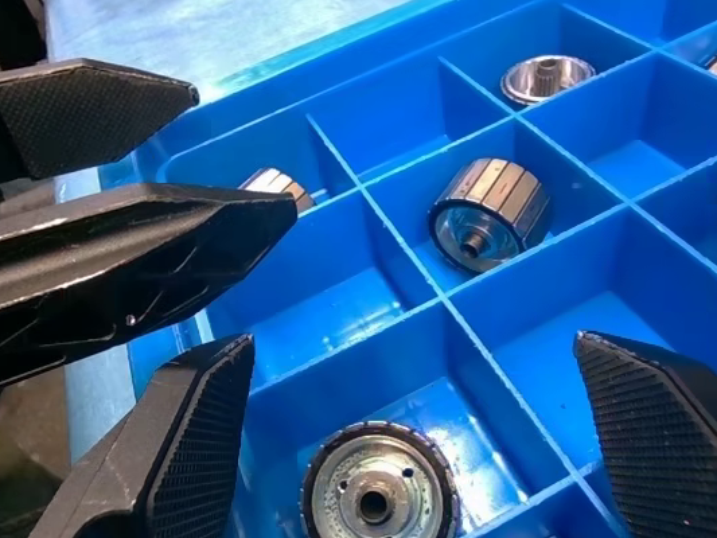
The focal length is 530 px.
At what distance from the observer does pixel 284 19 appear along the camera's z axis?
37.6cm

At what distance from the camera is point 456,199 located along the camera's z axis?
0.17 metres

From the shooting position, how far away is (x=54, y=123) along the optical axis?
0.13 metres

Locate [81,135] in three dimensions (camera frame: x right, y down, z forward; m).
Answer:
(-0.071, -0.034, 0.136)

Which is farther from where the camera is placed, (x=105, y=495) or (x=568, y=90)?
(x=568, y=90)

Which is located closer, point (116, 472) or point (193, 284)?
point (116, 472)

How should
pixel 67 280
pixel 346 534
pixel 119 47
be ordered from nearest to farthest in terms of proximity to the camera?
pixel 67 280 → pixel 346 534 → pixel 119 47

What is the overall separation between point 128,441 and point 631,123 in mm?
209

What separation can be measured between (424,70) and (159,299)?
15.9 centimetres

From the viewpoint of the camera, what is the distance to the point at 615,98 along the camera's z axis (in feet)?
0.64

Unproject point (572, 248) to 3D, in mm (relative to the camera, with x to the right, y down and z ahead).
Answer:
(61, -6, 153)

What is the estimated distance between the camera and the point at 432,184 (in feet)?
0.62

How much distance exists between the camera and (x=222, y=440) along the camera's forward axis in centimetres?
8.2

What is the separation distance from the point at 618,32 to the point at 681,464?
0.590 feet

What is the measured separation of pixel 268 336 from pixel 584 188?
117 millimetres

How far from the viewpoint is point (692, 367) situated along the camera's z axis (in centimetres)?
7.7

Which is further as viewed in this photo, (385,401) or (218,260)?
(385,401)

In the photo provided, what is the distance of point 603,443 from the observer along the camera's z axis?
0.312ft

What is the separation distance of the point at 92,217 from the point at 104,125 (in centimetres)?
6.5

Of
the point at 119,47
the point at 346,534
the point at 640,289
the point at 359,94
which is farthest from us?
the point at 119,47

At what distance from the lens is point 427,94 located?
0.723 ft

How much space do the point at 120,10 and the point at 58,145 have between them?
390 millimetres

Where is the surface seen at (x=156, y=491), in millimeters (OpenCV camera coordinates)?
(-23, 26, 61)
